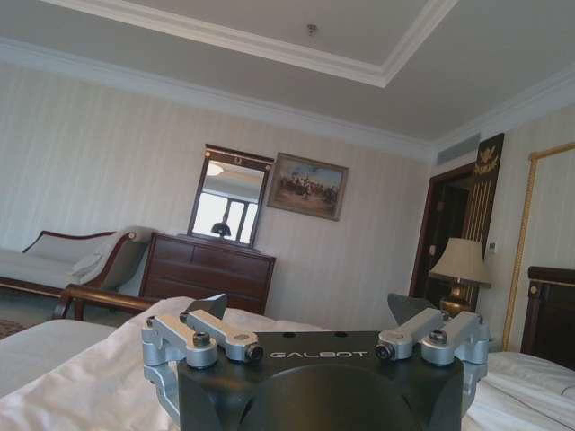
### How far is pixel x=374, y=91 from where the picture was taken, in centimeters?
308 centimeters.

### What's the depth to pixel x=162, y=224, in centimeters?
363 centimeters.

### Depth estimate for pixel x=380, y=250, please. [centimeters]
386 centimeters.

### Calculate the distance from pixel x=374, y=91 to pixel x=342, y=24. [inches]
30 inches.

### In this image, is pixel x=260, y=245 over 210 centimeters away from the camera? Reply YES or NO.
YES.

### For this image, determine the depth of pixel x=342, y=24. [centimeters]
246 centimeters.

